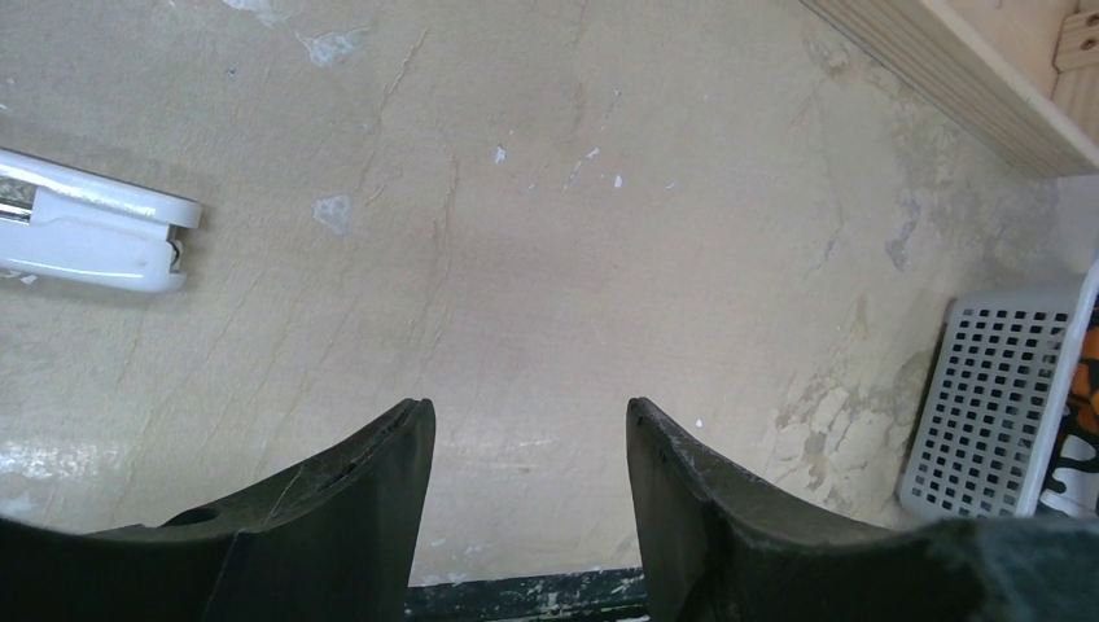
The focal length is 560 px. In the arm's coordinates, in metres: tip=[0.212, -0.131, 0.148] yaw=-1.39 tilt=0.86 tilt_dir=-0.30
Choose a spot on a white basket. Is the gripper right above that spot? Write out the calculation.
White basket: at (1005, 368)
Where the gripper would land: (406, 344)
Offset right in the image ≈ 0.433 m
Offset up in the image ≈ -0.038 m
Image right, in the arm's axes = (cos(yaw), sin(yaw)) = (cos(-1.39), sin(-1.39)) = (0.180, -0.984)
Image up, in the arm's axes = (-sin(yaw), cos(yaw)) = (0.984, 0.180)
Move = offset right * image right + offset up * image up = 0.433 * (0.180, -0.984) + (-0.038) * (0.984, 0.180) = (0.041, -0.433) m
Target = tip + move = (0.212, -0.131) + (0.041, -0.433) = (0.253, -0.564) m
Length of the move = sqrt(0.041^2 + (-0.433)^2) = 0.435 m
Lined up (within 0.02 m)? 0.435 >= 0.02, so no
